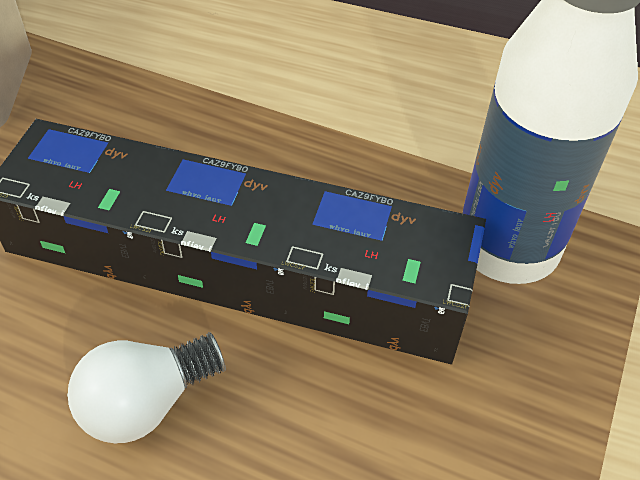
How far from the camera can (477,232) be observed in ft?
1.039

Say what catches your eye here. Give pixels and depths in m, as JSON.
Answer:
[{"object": "bulb", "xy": [136, 385], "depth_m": 0.277}]

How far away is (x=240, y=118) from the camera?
41.3cm

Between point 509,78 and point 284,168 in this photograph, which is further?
point 284,168

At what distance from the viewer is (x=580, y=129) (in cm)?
27.7

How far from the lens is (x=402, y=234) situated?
1.034ft

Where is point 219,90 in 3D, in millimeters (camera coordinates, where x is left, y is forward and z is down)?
(54, 426, -81)

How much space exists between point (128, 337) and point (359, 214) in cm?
10.9

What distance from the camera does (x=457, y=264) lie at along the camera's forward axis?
0.306 m

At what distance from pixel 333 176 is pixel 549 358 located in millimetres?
135

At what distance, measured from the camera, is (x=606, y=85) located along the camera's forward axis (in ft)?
0.873

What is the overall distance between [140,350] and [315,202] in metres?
0.093

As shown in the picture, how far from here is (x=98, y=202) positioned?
0.322 metres

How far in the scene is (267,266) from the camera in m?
0.305

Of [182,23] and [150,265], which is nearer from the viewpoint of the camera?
[150,265]

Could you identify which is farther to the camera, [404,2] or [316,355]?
[404,2]

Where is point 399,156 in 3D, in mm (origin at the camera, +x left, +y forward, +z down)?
(-40, 398, -42)

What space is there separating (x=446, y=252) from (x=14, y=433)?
181mm
